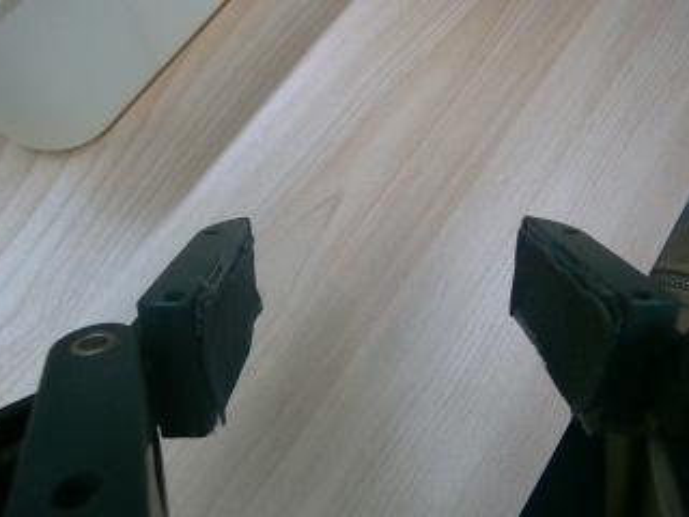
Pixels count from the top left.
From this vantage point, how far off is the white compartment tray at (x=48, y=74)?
144 mm.

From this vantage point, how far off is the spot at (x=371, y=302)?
182 mm.

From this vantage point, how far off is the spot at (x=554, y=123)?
206 mm.

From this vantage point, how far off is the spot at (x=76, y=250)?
179 mm.

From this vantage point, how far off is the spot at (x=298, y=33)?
207 mm.

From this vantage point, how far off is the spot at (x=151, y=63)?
184 mm.

